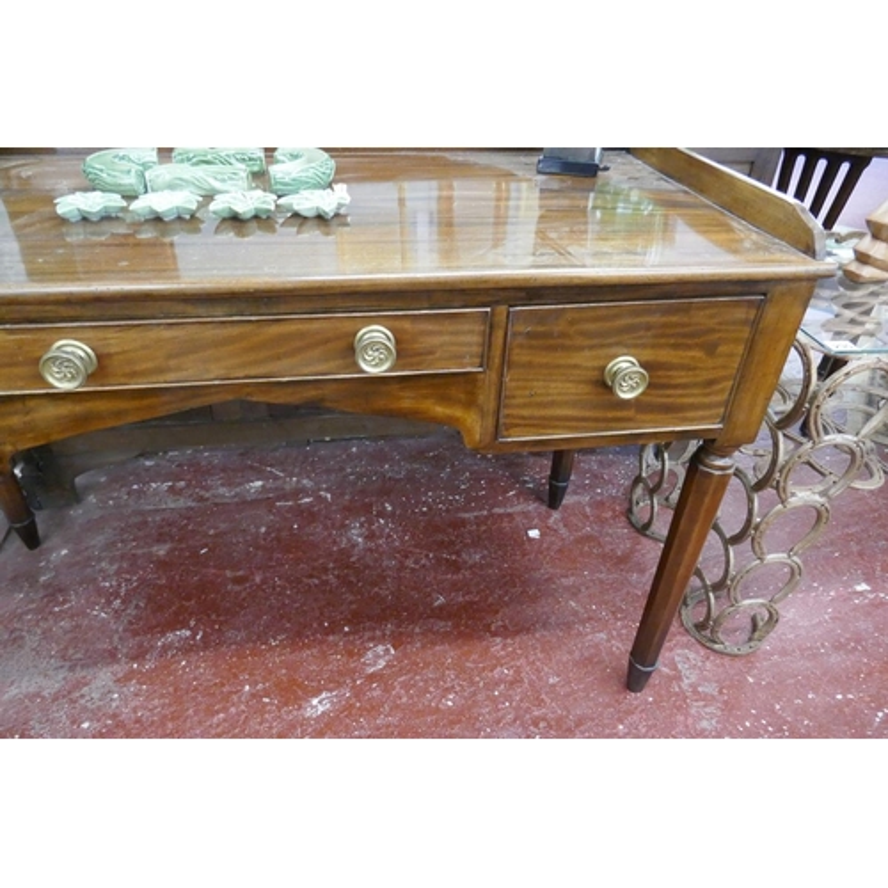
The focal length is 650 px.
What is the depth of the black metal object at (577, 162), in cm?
99.3
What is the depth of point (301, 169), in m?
0.844
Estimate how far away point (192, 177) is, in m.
0.819
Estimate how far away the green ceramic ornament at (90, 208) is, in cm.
74.9
